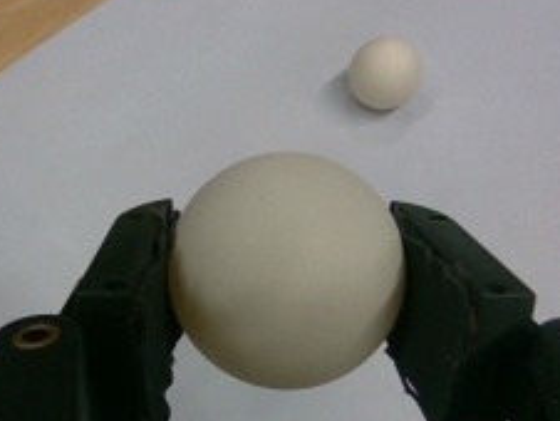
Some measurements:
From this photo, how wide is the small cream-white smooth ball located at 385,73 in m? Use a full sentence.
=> The estimated width of the small cream-white smooth ball located at 385,73 is 0.037 meters.
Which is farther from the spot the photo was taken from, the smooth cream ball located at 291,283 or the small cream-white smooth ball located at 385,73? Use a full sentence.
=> Seen from the camera, of the smooth cream ball located at 291,283 and the small cream-white smooth ball located at 385,73 the further one is the small cream-white smooth ball.
